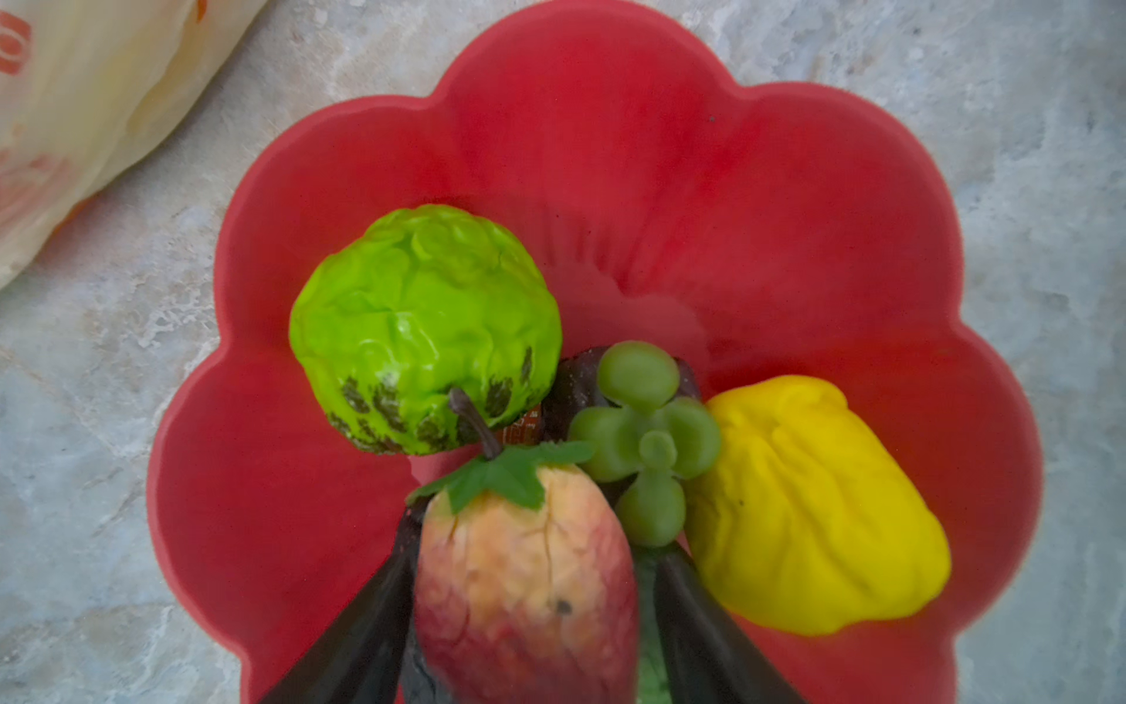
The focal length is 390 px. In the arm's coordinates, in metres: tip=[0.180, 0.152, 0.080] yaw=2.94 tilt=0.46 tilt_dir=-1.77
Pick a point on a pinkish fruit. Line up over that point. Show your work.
Pinkish fruit: pixel (525, 592)
Going straight down, the gripper lands at: (540, 577)
Offset right in the image ≈ -0.003 m
Offset up in the image ≈ 0.010 m (measured parallel to the ground, though from here the point appears below the landing spot)
Image right, in the arm's axes = (cos(yaw), sin(yaw)) = (cos(2.94), sin(2.94)) = (-0.980, 0.200)
Image up, in the arm's axes = (-sin(yaw), cos(yaw)) = (-0.200, -0.980)
Move = offset right × image right + offset up × image up = -0.003 × (-0.980, 0.200) + 0.010 × (-0.200, -0.980) = (0.001, -0.010) m
Target = tip + move = (0.180, 0.152) + (0.001, -0.010) = (0.181, 0.142) m
Distance to move = √(0.001² + (-0.010)²) = 0.010 m
Lined up already (within 0.02 m)? 0.010 < 0.02, so yes
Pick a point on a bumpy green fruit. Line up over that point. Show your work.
Bumpy green fruit: pixel (428, 311)
Going straight down, the gripper lands at: (540, 577)
Offset right in the image ≈ -0.026 m
Offset up in the image ≈ 0.059 m
Image right, in the arm's axes = (cos(yaw), sin(yaw)) = (cos(2.94), sin(2.94)) = (-0.980, 0.200)
Image up, in the arm's axes = (-sin(yaw), cos(yaw)) = (-0.200, -0.980)
Move = offset right × image right + offset up × image up = -0.026 × (-0.980, 0.200) + 0.059 × (-0.200, -0.980) = (0.014, -0.063) m
Target = tip + move = (0.180, 0.152) + (0.014, -0.063) = (0.194, 0.089) m
Distance to move = √(0.014² + (-0.063)²) = 0.065 m
Lined up already (within 0.02 m)? 0.065 ≥ 0.02, so no
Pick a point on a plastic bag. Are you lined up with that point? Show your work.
Plastic bag: pixel (107, 67)
Going straight down, the gripper lands at: (540, 577)
Offset right in the image ≈ -0.131 m
Offset up in the image ≈ 0.129 m
Image right, in the arm's axes = (cos(yaw), sin(yaw)) = (cos(2.94), sin(2.94)) = (-0.980, 0.200)
Image up, in the arm's axes = (-sin(yaw), cos(yaw)) = (-0.200, -0.980)
Move = offset right × image right + offset up × image up = -0.131 × (-0.980, 0.200) + 0.129 × (-0.200, -0.980) = (0.103, -0.153) m
Target = tip + move = (0.180, 0.152) + (0.103, -0.153) = (0.283, -0.001) m
Distance to move = √(0.103² + (-0.153)²) = 0.184 m
Lined up (within 0.02 m)? 0.184 ≥ 0.02, so no
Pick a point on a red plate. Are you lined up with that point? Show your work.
Red plate: pixel (736, 223)
Going straight down, the gripper lands at: (540, 577)
Offset right in the image ≈ 0.067 m
Offset up in the image ≈ 0.093 m
Image right, in the arm's axes = (cos(yaw), sin(yaw)) = (cos(2.94), sin(2.94)) = (-0.980, 0.200)
Image up, in the arm's axes = (-sin(yaw), cos(yaw)) = (-0.200, -0.980)
Move = offset right × image right + offset up × image up = 0.067 × (-0.980, 0.200) + 0.093 × (-0.200, -0.980) = (-0.084, -0.078) m
Target = tip + move = (0.180, 0.152) + (-0.084, -0.078) = (0.096, 0.074) m
Distance to move = √((-0.084)² + (-0.078)²) = 0.115 m
Lined up (within 0.02 m)? 0.115 ≥ 0.02, so no
